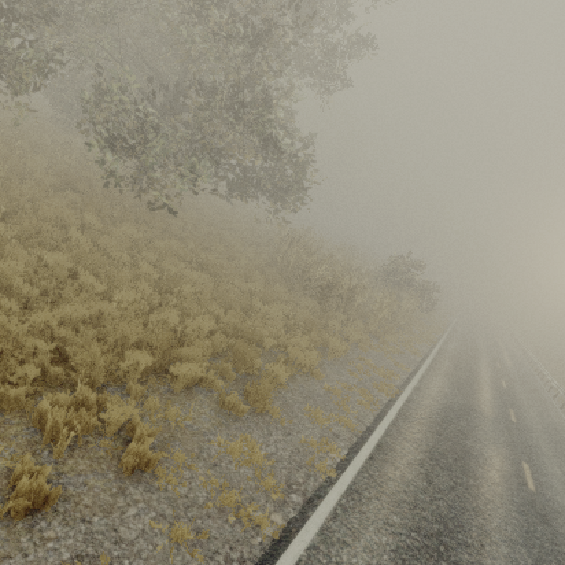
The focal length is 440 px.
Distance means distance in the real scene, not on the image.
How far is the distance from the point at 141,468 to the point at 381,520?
11.5ft

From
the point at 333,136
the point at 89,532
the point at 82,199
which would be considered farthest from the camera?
the point at 333,136

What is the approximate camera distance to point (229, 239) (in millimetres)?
20046

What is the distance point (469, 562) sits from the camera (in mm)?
5922

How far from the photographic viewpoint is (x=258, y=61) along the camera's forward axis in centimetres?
1416

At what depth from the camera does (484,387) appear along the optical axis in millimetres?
18193

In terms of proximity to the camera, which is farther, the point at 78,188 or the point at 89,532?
the point at 78,188

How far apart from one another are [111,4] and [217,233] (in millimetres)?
8461

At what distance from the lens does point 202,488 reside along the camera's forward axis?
5204 millimetres

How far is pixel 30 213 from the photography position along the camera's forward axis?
1070 centimetres

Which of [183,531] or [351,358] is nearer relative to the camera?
[183,531]

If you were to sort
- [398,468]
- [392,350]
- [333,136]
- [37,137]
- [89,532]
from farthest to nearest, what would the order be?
[333,136], [37,137], [392,350], [398,468], [89,532]

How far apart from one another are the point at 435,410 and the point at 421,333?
42.4 feet

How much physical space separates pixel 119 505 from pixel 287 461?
289 cm

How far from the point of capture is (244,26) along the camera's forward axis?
45.8 feet

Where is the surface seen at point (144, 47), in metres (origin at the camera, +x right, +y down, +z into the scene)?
(-5.95, -9.99, 20.63)

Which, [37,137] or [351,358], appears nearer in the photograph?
[351,358]

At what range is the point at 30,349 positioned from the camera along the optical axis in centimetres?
598

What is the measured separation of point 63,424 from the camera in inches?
192

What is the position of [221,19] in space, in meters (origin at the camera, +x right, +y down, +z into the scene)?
(-1.90, -8.10, 15.03)

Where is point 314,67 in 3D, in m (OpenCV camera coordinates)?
(1.50, -9.59, 21.44)
